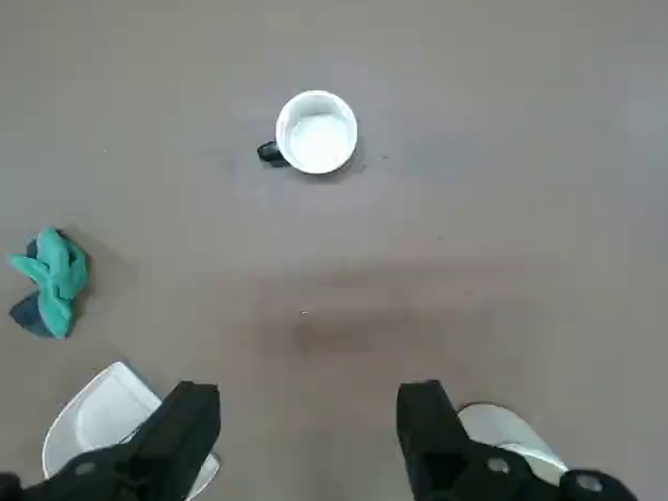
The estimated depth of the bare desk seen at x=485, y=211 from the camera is 0.589 m.
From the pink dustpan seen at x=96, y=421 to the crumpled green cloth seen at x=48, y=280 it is 0.227 m.
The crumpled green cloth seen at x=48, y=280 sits 0.553 m from the camera.
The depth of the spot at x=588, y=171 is 0.582 m.
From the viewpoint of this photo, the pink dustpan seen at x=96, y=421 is 0.617 m away.
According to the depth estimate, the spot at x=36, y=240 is 0.566 m from the camera.
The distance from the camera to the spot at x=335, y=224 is 0.590 m.
